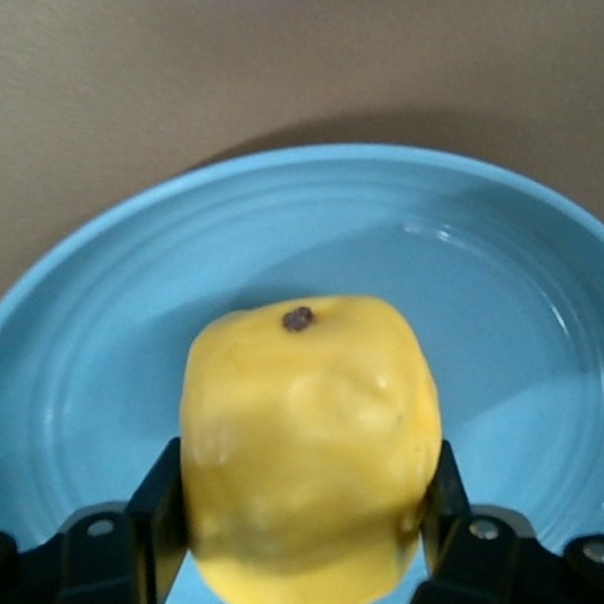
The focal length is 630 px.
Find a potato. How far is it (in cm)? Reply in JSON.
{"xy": [310, 409], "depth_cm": 12.5}
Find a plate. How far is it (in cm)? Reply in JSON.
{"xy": [545, 323], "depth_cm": 17.8}
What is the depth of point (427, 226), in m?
0.163
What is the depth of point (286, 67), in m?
0.150
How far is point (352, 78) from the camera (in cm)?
15.3
